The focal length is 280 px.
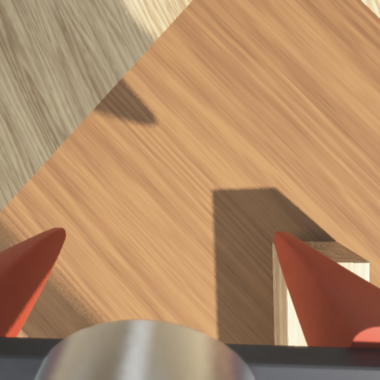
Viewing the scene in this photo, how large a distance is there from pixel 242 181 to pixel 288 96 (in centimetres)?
7.2

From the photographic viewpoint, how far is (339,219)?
0.22m

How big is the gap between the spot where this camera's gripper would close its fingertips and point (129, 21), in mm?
1053

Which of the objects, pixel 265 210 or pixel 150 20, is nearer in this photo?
pixel 265 210

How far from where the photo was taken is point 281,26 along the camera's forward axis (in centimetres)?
21.2

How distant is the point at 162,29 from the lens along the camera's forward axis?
964 mm

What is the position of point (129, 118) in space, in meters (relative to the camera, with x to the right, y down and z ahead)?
(-0.050, -0.059, 0.230)

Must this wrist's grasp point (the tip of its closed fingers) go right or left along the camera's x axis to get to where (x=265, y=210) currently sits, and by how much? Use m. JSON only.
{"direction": "right", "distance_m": 0.070}

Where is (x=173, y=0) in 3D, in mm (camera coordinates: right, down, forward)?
(-54, -643, 953)

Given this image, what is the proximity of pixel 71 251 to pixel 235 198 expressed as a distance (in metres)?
0.15

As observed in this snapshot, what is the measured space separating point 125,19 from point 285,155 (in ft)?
3.26

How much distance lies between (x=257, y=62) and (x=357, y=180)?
4.59 inches

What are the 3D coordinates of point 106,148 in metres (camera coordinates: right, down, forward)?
(-0.071, -0.035, 0.234)

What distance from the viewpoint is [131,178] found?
23.4 cm

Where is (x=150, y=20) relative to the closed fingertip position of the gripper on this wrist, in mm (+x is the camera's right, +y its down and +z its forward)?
(-125, -611, 824)

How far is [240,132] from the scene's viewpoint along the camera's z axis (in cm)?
22.1

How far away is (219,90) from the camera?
22.1 centimetres

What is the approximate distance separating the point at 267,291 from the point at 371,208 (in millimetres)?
101

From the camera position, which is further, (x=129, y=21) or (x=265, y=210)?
(x=129, y=21)

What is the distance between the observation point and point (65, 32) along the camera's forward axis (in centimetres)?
100.2

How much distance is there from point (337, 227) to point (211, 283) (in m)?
0.11

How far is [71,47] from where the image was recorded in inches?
39.50

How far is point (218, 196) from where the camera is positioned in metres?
0.23
